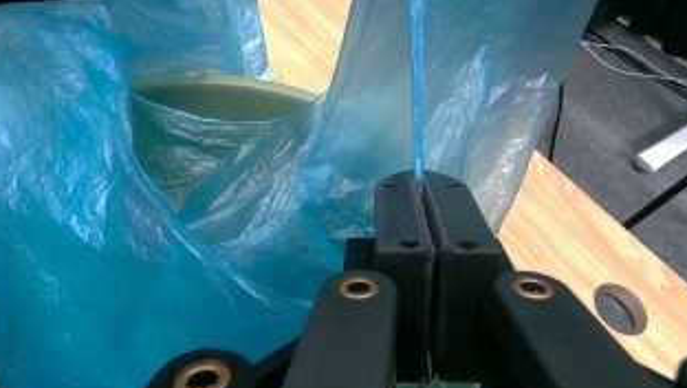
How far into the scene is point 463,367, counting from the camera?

7.9 centimeters

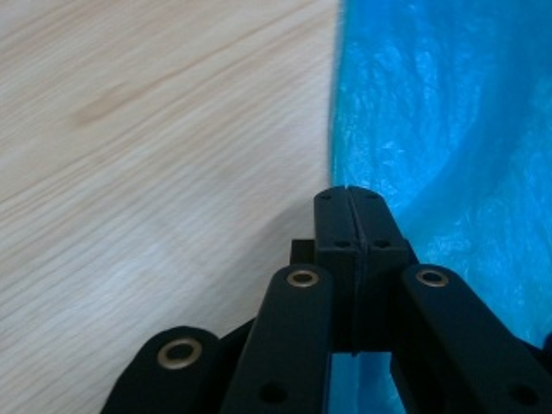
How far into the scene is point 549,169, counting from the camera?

10.1 centimeters

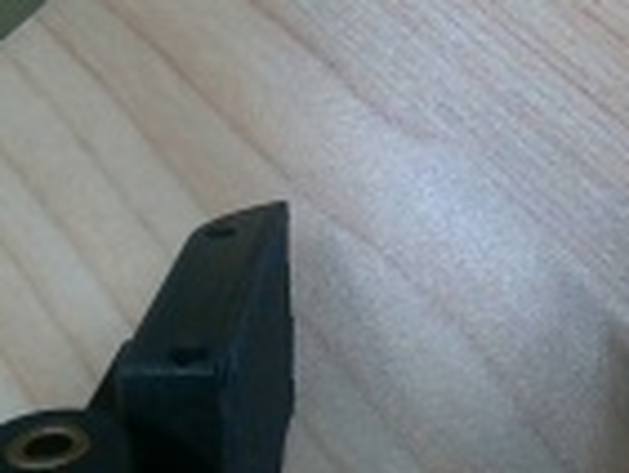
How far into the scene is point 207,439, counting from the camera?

7.0 centimeters

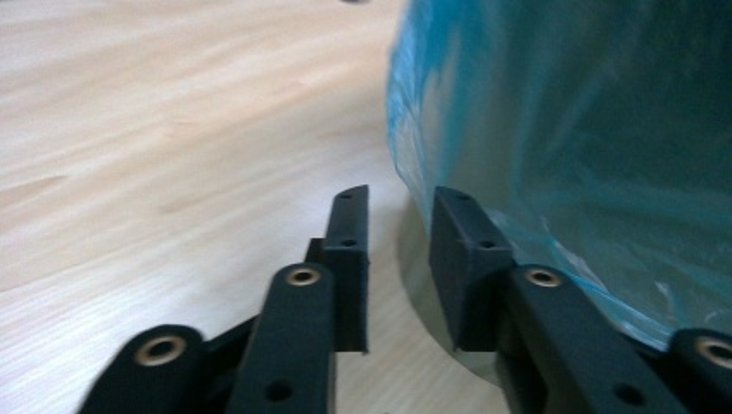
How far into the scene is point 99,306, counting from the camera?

18.9 centimeters

